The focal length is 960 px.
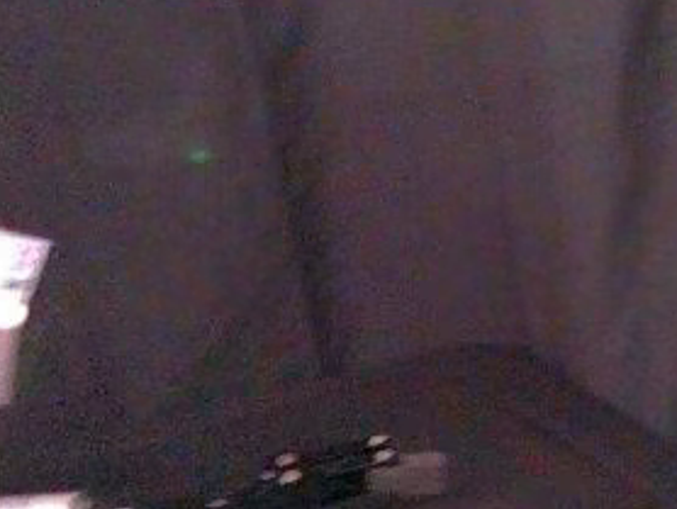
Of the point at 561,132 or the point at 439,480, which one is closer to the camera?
the point at 439,480

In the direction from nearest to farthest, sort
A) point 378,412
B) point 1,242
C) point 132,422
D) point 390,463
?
point 1,242, point 390,463, point 378,412, point 132,422

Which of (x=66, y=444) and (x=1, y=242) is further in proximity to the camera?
(x=66, y=444)

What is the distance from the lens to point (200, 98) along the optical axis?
2.558 feet

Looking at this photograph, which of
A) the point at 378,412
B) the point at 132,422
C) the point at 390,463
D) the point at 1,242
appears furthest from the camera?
the point at 132,422

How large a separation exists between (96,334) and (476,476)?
34.7cm

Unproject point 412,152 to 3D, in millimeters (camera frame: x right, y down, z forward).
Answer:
(65, -87, 825)

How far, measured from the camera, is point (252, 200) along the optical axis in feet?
2.668

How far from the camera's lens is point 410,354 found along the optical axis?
882 millimetres

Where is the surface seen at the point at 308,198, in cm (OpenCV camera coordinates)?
(-2.4, -4.7, 82.3)

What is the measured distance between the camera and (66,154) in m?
0.772

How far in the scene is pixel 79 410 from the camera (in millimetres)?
831

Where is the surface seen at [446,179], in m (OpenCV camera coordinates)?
(0.096, -0.065, 0.834)

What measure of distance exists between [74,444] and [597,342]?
18.49 inches

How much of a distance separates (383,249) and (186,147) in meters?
0.190

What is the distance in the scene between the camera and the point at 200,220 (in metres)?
0.809

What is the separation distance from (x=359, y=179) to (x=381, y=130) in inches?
1.79

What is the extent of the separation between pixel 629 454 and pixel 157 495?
34.2cm

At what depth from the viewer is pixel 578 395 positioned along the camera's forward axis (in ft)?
2.476

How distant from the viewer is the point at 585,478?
0.627 meters

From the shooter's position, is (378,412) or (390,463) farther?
(378,412)

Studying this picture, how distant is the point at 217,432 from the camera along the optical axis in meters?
0.796

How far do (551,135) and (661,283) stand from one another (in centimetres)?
17.0
